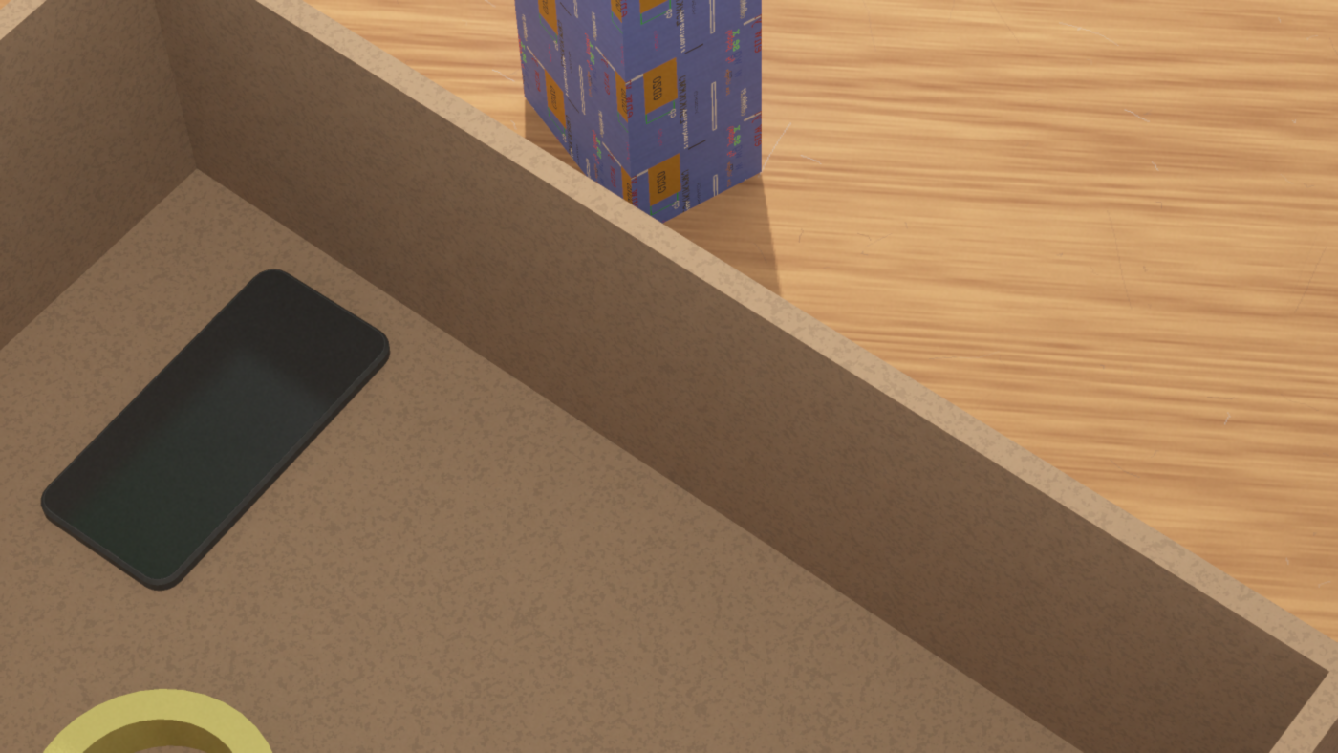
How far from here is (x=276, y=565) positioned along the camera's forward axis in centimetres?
126.5

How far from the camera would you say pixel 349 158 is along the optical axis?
4.157 feet

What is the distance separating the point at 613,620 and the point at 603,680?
28mm

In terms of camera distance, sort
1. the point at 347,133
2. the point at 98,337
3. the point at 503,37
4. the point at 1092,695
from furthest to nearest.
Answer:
the point at 503,37 → the point at 98,337 → the point at 347,133 → the point at 1092,695

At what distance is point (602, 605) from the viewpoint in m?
1.250

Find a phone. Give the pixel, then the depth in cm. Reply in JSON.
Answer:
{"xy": [215, 429], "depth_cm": 129.4}

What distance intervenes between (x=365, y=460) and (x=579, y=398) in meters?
0.097

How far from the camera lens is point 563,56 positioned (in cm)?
132.4

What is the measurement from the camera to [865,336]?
1.326 m

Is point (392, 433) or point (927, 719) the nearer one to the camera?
point (927, 719)

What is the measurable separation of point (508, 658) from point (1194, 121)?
41.8cm

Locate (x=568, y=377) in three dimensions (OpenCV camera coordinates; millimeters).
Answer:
(-43, 1, 1278)

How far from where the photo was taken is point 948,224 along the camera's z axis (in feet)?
4.458

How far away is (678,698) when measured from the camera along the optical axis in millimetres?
1225

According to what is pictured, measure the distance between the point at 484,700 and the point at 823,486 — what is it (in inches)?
6.60

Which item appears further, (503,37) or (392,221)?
(503,37)

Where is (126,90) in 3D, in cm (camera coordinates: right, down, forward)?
(-23.7, -12.5, 130.4)

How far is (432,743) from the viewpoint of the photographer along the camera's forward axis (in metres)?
1.217
